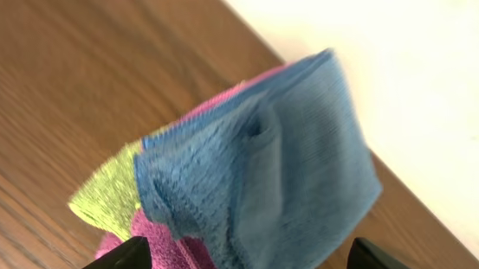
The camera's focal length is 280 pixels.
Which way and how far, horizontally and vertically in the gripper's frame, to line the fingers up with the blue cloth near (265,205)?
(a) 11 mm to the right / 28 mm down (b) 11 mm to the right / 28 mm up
(a) 11 mm to the right / 28 mm down
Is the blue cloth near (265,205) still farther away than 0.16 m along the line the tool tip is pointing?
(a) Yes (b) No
(b) No
